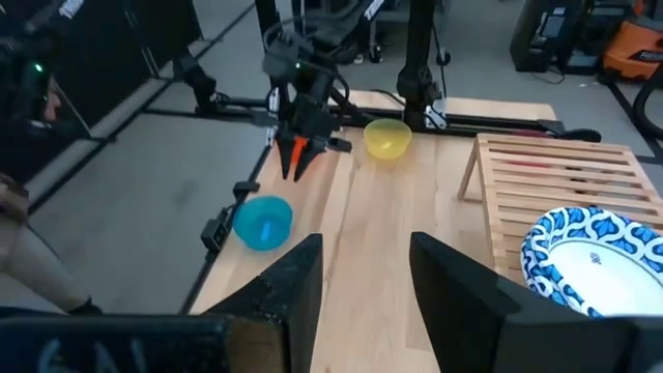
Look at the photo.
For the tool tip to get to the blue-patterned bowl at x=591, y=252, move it 31.1 centimeters right, 16.4 centimeters down and 26.2 centimeters forward.
